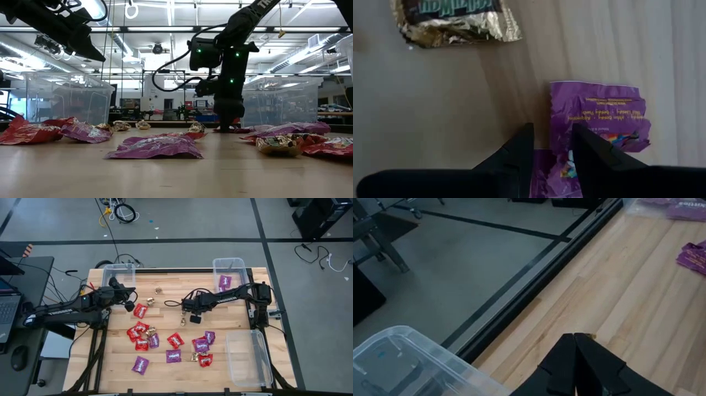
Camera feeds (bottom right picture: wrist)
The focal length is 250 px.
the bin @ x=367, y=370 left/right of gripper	Left.
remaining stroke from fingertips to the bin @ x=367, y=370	95 mm.
